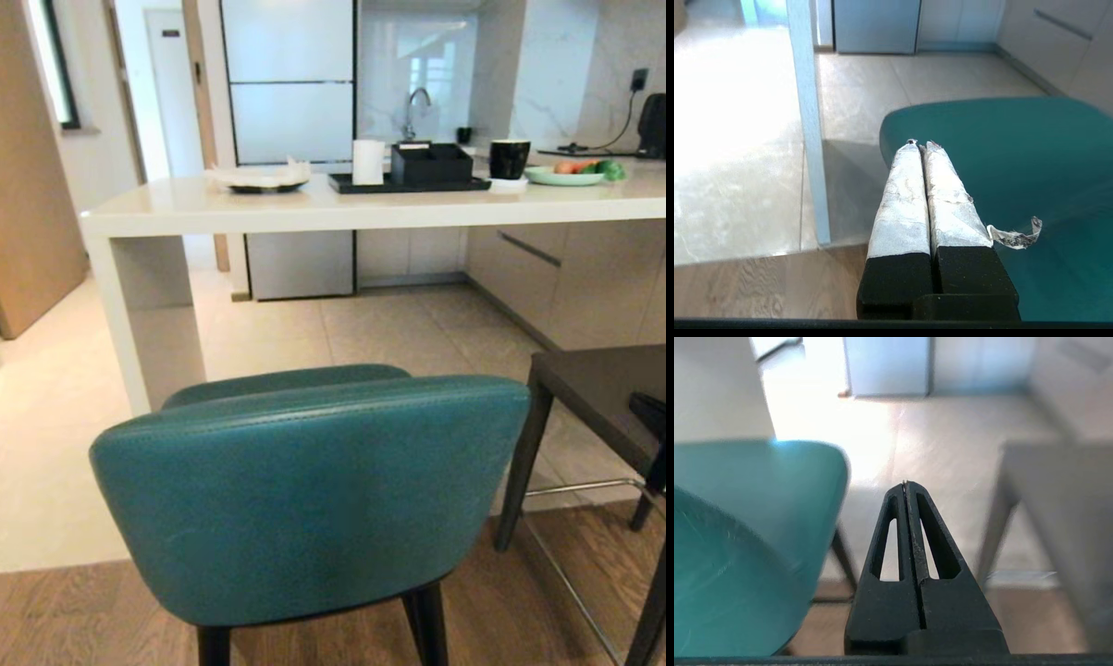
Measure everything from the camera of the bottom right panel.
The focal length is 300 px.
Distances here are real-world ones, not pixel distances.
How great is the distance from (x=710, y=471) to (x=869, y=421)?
170.3 cm

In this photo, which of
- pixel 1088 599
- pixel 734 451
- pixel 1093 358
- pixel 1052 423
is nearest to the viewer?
pixel 1088 599

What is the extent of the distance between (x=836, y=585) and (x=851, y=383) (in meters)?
1.796

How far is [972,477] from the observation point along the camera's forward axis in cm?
149.5

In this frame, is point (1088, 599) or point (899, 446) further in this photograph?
point (899, 446)

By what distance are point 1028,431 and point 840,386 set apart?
1.457 metres

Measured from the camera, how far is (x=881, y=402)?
228.1cm

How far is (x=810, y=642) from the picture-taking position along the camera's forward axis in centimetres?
85.2

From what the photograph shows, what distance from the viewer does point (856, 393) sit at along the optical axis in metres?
2.362

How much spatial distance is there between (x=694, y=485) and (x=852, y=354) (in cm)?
208.7

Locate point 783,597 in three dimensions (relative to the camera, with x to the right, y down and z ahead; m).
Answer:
(-0.102, 0.089, 0.269)

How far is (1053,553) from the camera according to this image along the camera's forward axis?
0.355 m

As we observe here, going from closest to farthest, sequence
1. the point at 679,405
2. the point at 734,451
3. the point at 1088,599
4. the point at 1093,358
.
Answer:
1. the point at 1088,599
2. the point at 734,451
3. the point at 679,405
4. the point at 1093,358

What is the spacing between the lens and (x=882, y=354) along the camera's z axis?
2166 mm

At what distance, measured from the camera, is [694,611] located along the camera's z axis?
19.5 centimetres

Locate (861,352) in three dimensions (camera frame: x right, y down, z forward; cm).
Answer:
(-24.2, -110.1, 216.8)

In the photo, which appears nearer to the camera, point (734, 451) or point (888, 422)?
point (734, 451)

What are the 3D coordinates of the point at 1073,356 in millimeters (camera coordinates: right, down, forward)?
(958, -776, 1604)

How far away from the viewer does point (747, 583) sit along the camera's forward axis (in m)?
0.217

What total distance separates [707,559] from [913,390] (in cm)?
233.6

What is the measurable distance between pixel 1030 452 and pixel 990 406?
1778 millimetres

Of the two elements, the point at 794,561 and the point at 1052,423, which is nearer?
the point at 794,561

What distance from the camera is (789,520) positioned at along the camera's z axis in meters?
0.345
